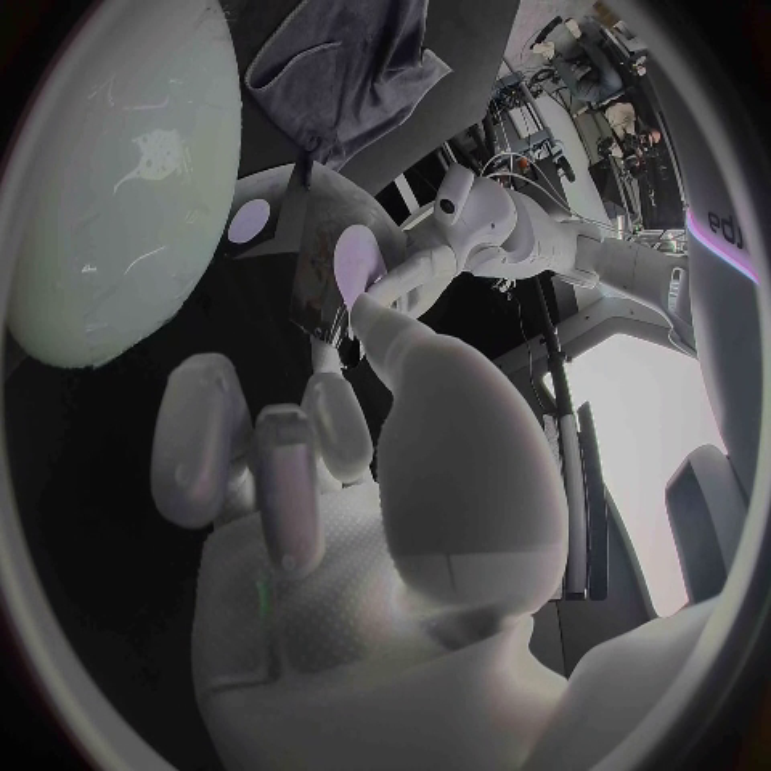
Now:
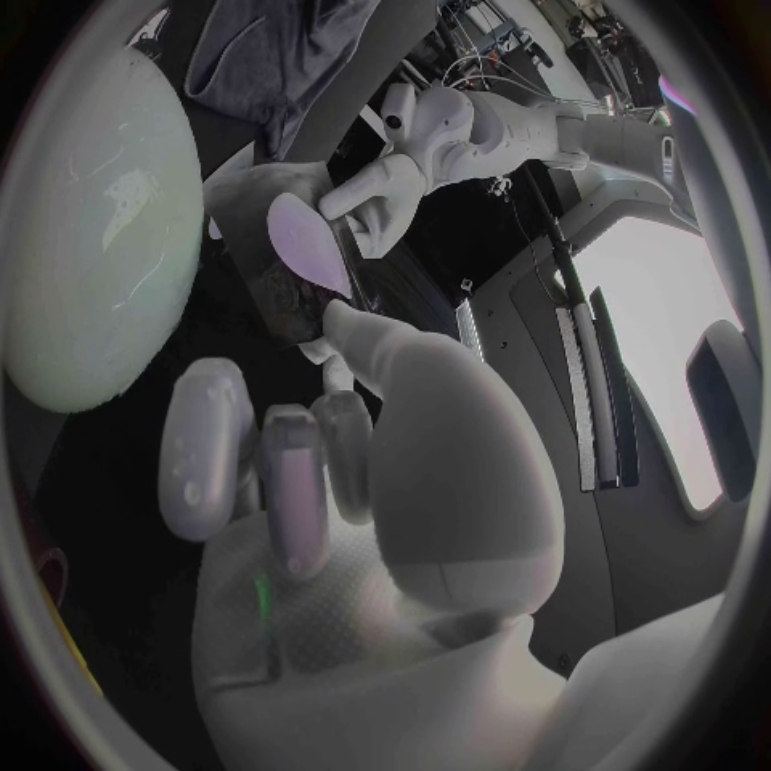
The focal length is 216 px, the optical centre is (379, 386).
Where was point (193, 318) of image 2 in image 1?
[191, 309]
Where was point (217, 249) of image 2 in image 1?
[231, 253]
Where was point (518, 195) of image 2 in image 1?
[523, 296]
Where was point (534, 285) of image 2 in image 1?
[523, 383]
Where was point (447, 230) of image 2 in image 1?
[450, 312]
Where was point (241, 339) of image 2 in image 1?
[232, 350]
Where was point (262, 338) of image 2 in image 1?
[253, 357]
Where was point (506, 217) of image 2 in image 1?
[507, 314]
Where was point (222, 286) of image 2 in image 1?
[227, 290]
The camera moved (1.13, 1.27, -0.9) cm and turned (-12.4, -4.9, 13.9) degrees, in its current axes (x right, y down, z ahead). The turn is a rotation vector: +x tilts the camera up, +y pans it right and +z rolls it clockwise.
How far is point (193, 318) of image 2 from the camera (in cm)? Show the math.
Same point in image 1: (191, 309)
Lens distortion: too large to triangulate
Estimated depth ≈ 52.3 cm
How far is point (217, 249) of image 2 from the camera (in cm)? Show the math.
Same point in image 1: (231, 253)
Lens distortion: too large to triangulate
Estimated depth ≈ 31.0 cm
